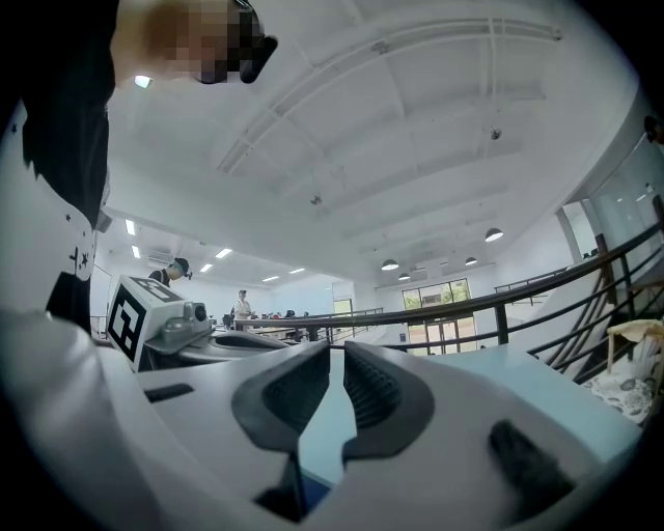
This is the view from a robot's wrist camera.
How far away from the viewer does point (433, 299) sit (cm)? Approx. 616.1 centimeters.
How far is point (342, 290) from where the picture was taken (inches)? Approx. 235.3 inches.
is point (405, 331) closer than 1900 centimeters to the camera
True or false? True.
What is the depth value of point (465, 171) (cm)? Approx. 293.5 centimeters.
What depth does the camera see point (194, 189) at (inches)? Approx. 74.8 inches.
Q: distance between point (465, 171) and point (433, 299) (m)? Approx. 5.210 meters.
